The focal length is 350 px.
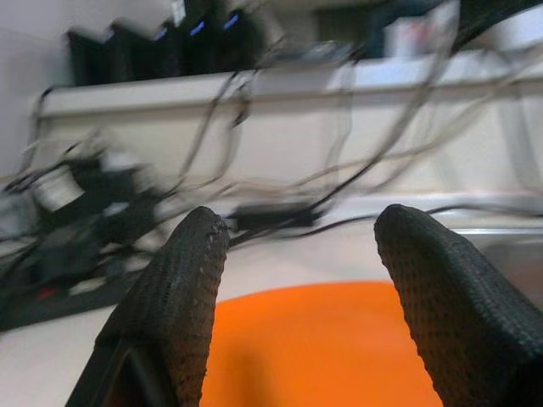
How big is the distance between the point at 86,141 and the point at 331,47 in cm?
46.4

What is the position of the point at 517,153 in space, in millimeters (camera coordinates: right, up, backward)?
(379, 81, -520)

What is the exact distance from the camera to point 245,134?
1.886 ft

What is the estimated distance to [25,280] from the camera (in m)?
0.341

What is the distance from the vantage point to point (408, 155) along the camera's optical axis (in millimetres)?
542

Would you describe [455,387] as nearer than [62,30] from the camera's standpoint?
Yes

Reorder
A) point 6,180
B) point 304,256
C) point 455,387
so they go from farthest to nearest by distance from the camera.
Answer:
point 6,180 > point 304,256 > point 455,387

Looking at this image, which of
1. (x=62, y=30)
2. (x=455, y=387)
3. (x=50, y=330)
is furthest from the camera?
(x=62, y=30)

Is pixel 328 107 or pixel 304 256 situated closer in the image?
pixel 304 256

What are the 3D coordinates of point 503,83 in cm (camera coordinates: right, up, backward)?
(33.7, 17.9, -49.1)

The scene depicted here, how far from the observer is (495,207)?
1.743 feet

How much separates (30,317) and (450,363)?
0.381 m

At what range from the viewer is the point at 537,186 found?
1.740ft

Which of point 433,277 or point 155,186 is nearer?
point 433,277

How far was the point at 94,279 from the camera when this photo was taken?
35.5 centimetres

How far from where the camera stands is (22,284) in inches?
13.33

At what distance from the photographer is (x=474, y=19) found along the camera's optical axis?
48.9 centimetres

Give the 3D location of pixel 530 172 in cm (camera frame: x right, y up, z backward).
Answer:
(40.2, 5.2, -52.5)

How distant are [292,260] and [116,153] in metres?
0.337

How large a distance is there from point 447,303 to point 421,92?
1.680 ft

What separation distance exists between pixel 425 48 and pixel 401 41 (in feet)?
0.138

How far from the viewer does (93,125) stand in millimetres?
630

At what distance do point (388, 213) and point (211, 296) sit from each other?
0.054 metres
